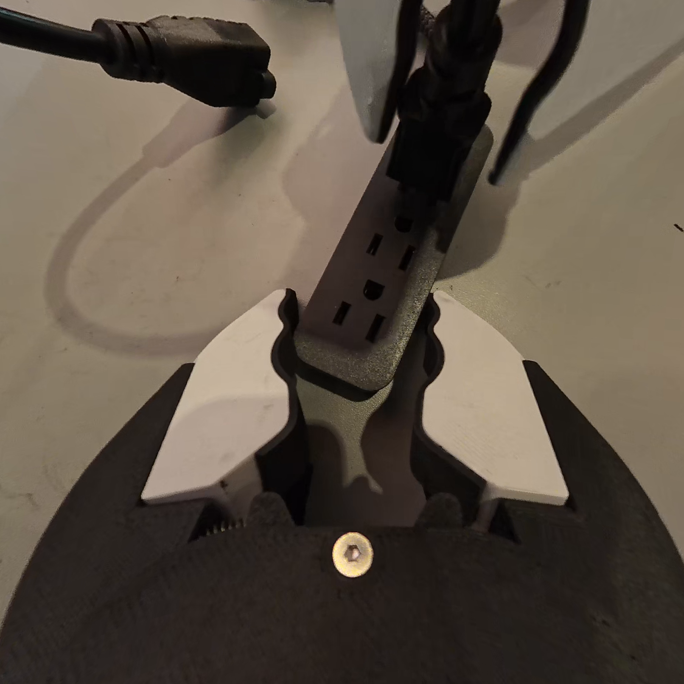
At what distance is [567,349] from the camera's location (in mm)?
136

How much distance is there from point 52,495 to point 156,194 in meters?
0.130

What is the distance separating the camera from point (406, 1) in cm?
6.7

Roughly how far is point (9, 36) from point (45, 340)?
0.106 m

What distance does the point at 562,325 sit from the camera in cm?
13.8

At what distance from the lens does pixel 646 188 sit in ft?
0.470

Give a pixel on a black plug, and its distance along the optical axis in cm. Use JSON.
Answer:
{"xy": [434, 138], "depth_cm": 9.4}

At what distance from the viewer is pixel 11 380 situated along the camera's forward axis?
15.1 cm

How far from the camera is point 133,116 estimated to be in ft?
0.551

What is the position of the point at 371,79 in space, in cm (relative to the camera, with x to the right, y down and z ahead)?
(0.8, -6.6, 8.0)

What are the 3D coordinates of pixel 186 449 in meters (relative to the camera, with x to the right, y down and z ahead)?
(-0.031, 0.021, 0.074)

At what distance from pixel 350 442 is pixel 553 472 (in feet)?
0.272

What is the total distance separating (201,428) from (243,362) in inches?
0.85

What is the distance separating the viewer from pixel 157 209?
0.522 feet

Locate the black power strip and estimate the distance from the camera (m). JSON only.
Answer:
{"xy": [379, 284], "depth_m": 0.122}

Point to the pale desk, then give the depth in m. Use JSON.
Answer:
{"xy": [617, 350], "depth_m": 0.134}

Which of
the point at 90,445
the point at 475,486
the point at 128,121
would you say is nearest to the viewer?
the point at 475,486

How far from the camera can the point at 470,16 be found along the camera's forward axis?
0.065 m

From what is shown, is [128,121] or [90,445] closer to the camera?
[90,445]

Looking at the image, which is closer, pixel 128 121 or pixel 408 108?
pixel 408 108
